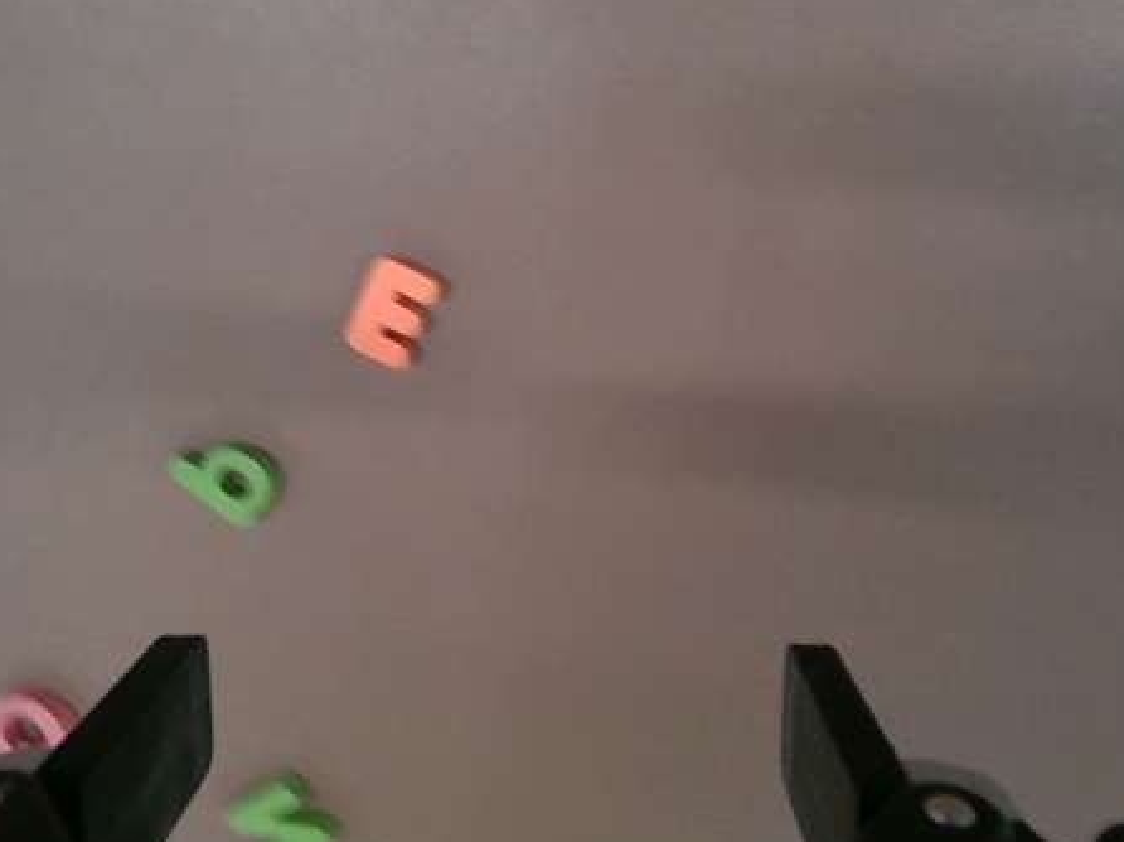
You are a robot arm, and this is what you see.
1. If a robot mixed up left and right and fetched what it thought was the right one of the pink letter located at x=31, y=722 and the green letter located at x=228, y=480 in this image, which would it bring, the green letter located at x=228, y=480 or the pink letter located at x=31, y=722?
the pink letter
2. Sweeping the gripper from the image's right edge toward its left edge, which object does it meet first, the pink letter located at x=31, y=722 or the green letter located at x=228, y=480?
the green letter
3. In a NumPy image array indexed as img[row, col] with row 0 at the top, is the row index of the green letter located at x=228, y=480 smaller than that of the pink letter located at x=31, y=722?
yes
